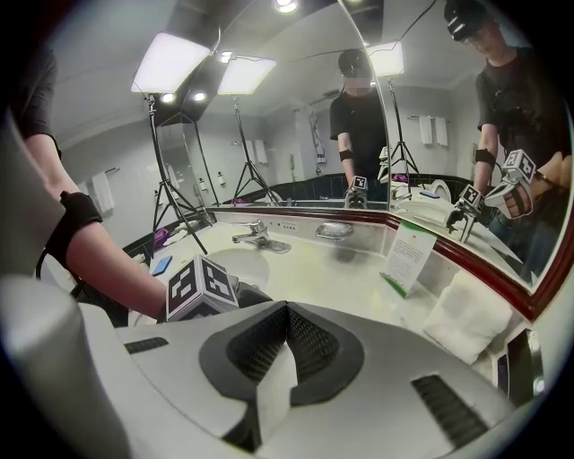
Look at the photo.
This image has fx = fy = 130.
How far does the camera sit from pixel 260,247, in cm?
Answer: 56.0cm.
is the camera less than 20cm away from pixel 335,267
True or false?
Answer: False.
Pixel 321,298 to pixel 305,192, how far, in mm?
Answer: 2054mm.
